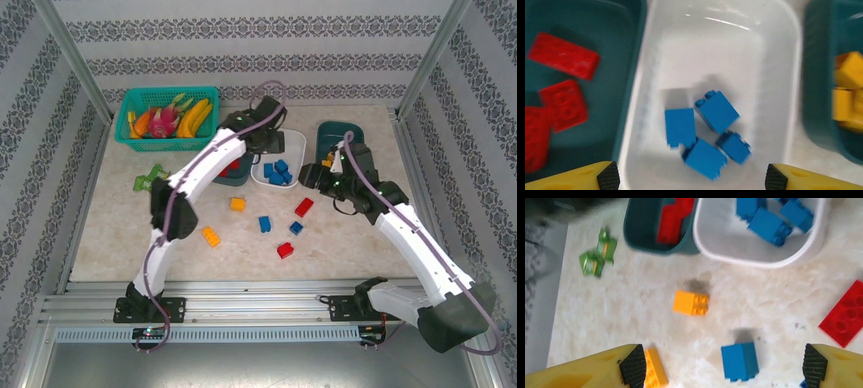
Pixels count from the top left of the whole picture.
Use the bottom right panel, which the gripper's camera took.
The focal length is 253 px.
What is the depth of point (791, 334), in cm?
29.9
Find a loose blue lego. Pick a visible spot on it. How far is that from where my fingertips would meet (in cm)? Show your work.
Where the fingertips would meet: at (725, 356), depth: about 9.3 cm
Loose blue lego: at (739, 361), depth: about 29.8 cm
Forward = object depth - fingertip depth = 29.8 - 9.3 = 20.5 cm
Right of the fingertips: about 1.9 cm
Down from the fingertips: about 8.4 cm
Straight-line distance = sqrt(forward^2 + right^2 + down^2) = sqrt(20.5^2 + 1.9^2 + 8.4^2) = 22.2 cm
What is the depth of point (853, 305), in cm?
24.9
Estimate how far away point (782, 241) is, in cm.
31.4
